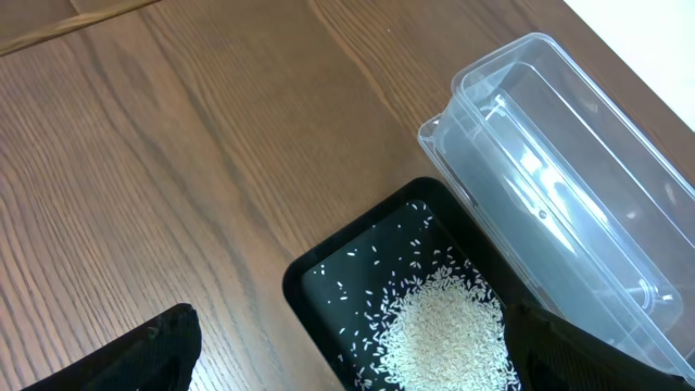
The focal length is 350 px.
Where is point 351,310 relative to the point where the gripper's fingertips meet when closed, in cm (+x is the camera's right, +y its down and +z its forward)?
(0.2, 7.5, 24.1)

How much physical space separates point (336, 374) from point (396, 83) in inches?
12.89

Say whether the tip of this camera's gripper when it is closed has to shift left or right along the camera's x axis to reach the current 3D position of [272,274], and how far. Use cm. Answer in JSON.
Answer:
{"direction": "left", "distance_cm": 7.4}

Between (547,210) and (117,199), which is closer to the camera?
(547,210)

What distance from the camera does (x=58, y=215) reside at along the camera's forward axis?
1.086 ft

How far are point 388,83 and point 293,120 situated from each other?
0.126 metres

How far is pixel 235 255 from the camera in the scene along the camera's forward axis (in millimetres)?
339

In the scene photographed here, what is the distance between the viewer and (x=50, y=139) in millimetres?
354

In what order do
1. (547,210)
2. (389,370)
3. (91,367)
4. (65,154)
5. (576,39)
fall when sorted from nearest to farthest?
(91,367), (547,210), (389,370), (65,154), (576,39)

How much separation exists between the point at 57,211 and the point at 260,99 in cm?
22.6

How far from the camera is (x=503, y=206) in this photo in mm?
355

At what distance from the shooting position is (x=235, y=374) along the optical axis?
12.05 inches

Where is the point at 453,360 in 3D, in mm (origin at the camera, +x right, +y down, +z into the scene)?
(98, 155, 333)

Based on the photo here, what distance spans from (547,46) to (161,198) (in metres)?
0.414

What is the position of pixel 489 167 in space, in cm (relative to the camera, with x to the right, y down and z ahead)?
(13.4, -2.7, 34.1)

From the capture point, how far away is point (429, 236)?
37.1 centimetres

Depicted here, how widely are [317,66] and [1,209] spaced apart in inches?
13.63

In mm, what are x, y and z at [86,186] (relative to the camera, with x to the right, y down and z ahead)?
(-259, -10, 343)

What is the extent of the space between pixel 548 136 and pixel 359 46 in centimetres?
25.1

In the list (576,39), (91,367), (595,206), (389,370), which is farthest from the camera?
(576,39)

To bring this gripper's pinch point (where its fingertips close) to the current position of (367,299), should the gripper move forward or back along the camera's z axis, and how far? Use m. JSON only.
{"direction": "forward", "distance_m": 0.246}

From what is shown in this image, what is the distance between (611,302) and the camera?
28.8 centimetres

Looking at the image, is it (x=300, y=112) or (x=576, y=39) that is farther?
(x=576, y=39)

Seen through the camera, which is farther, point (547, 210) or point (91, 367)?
point (547, 210)

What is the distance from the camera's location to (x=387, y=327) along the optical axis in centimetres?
33.5

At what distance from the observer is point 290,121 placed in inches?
15.54

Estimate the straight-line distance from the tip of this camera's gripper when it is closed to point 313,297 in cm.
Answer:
25.0
